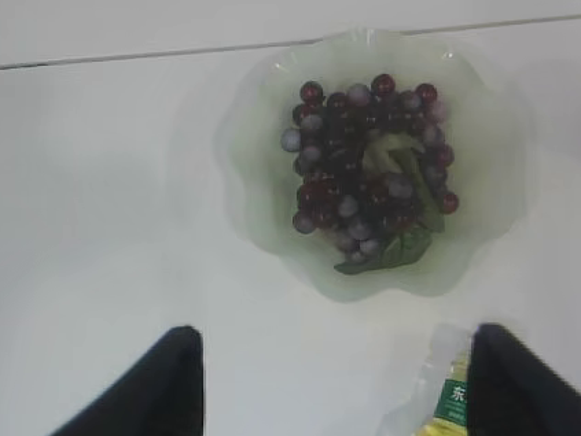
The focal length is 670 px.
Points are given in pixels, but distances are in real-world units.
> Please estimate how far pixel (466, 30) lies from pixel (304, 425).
About 14.3 in.
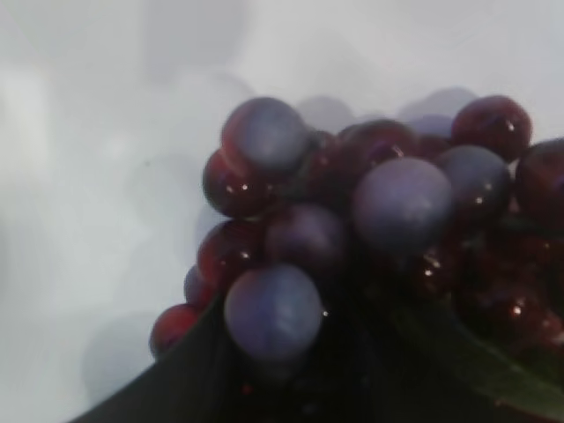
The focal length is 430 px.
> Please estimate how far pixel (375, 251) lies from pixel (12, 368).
About 5.9 in.
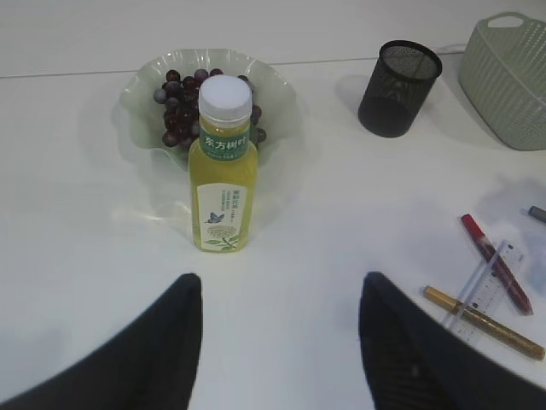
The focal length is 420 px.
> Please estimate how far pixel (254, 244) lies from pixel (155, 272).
About 4.3 in.
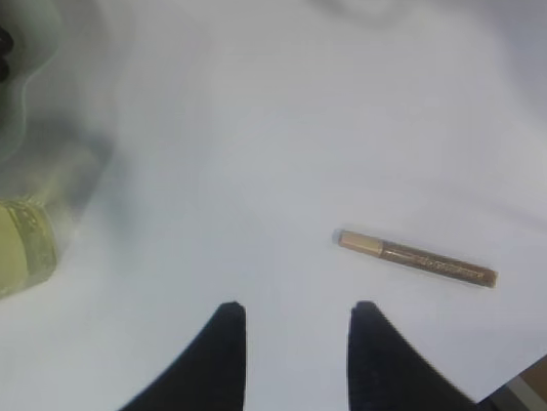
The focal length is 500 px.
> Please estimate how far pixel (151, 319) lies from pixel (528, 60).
About 14.1 in.
